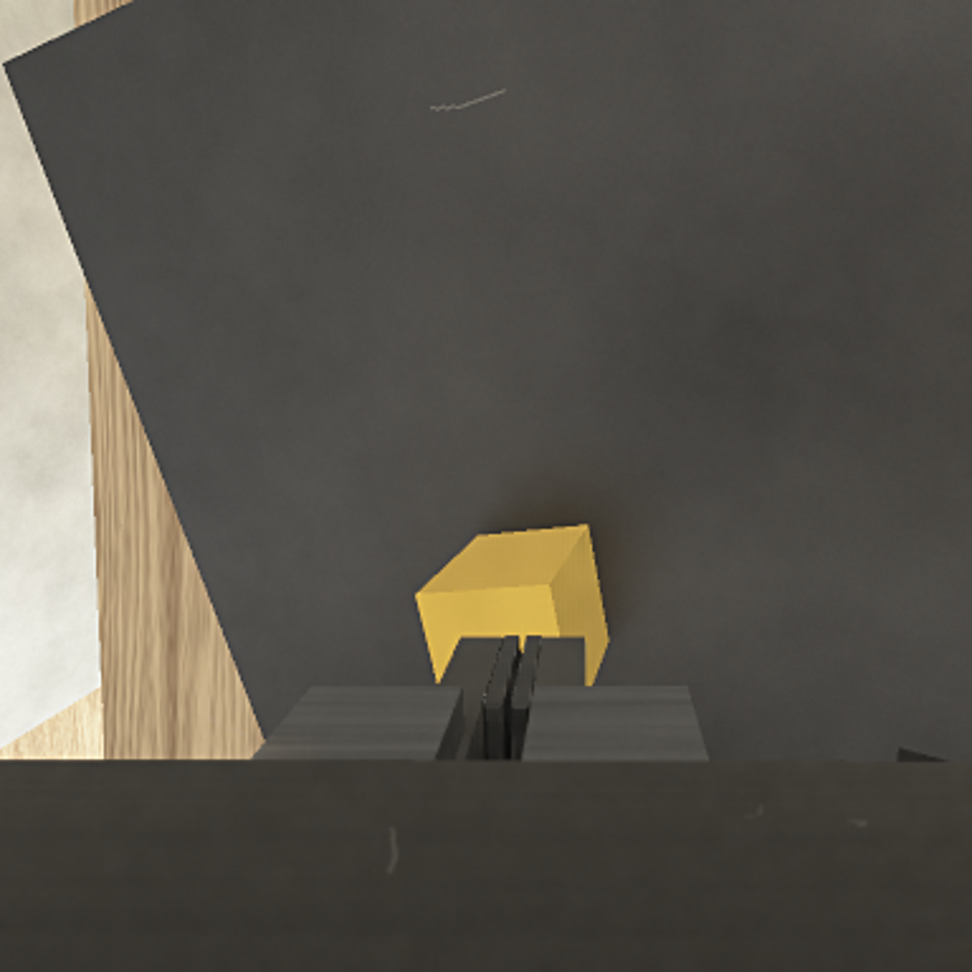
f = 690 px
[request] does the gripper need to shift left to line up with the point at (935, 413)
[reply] no
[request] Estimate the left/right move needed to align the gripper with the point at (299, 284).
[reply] left by 8.0 cm
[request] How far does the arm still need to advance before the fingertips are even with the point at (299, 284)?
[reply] about 12.5 cm
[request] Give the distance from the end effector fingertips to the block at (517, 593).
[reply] about 7.2 cm
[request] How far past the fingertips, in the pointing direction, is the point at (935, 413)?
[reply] about 9.1 cm
